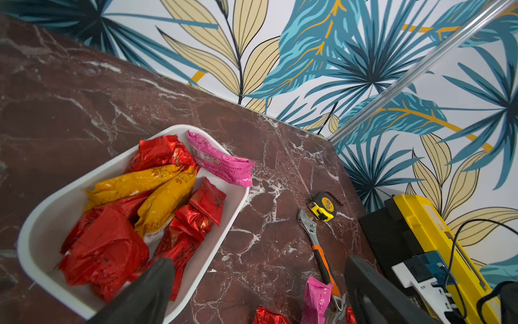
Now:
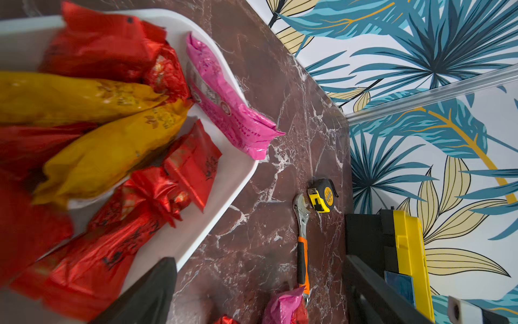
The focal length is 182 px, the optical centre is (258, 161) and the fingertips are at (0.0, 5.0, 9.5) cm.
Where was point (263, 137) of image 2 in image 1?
[243, 169]
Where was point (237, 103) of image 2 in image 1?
[221, 155]
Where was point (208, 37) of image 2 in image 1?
[198, 129]
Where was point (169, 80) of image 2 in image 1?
[182, 159]
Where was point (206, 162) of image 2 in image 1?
[215, 199]
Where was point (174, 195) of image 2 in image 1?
[200, 223]
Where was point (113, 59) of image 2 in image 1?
[156, 156]
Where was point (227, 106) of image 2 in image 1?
[217, 159]
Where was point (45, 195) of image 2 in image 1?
[139, 226]
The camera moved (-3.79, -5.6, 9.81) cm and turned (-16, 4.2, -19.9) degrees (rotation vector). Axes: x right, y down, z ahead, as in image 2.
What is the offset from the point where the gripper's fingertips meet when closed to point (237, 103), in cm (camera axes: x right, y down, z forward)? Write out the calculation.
In image 1: (221, 155)
Lens distortion: small
Without the rotation = (221, 155) rotated by (16, -4.2, 19.9) degrees = (218, 87)
Shift in x = 218 − 237 = -19 px
Pixels from centre = 218 − 258 = -40 px
Depth = (focal length × move right − pixels from centre × move ahead) / shift = (182 × (-3.79) − (-40) × 9.81) / (-19) = (-689.78 − (-392.4)) / (-19) = -297.38 / (-19) = 15.7 cm
Right of the camera ≈ -1.8 cm
Down from the camera ≈ -4.7 cm
Offset = (right, down, depth) − fingertips = (-1.8, -4.7, 15.7) − (0.0, 5.0, 9.5) = (-1.8, -9.7, 6.2) cm
If I closed now, would that point be between the fingertips? no
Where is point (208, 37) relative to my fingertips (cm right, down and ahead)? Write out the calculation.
In image 1: (198, 129)
Lens distortion: small, but non-square pixels can throw off triangulation
Depth by eye ≈ 18.4 cm
Right of the camera ≈ -5.0 cm
Down from the camera ≈ -11.7 cm
Offset = (right, down, depth) − fingertips = (-5.0, -11.7, 18.4) − (0.0, 5.0, 9.5) = (-5.0, -16.7, 8.9) cm
If I closed now, would that point be between the fingertips? no
